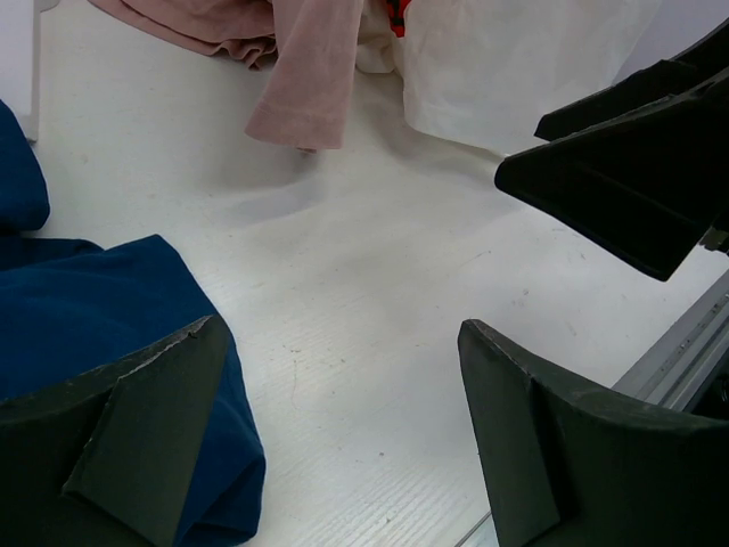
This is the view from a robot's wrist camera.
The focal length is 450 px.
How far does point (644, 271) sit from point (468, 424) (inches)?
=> The 3D distance between point (468, 424) and point (644, 271) comes to 7.1 in.
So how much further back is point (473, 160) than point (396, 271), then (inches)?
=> Seen from the camera, point (473, 160) lies further off than point (396, 271) by about 4.2 in.
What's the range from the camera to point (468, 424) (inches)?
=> The range from the camera to point (468, 424) is 12.4 in.
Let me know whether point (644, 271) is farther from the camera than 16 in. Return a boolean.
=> False
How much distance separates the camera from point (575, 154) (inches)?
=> Along the camera's viewing axis, point (575, 154) is 6.8 in out.
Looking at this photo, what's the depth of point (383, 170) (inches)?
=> The camera is separated from point (383, 170) by 16.3 in.
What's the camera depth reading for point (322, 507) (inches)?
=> The depth of point (322, 507) is 10.1 in.
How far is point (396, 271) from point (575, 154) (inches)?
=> As the crow flies, point (396, 271) to point (575, 154) is 7.8 in.
